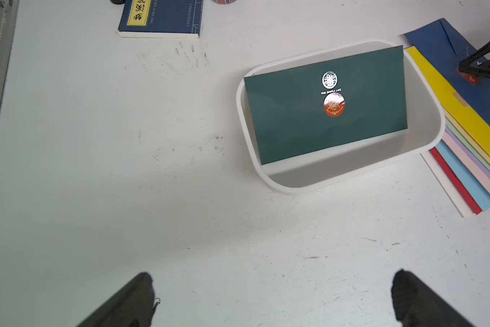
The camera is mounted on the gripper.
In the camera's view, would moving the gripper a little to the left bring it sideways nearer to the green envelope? No
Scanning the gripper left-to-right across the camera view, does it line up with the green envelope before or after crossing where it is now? After
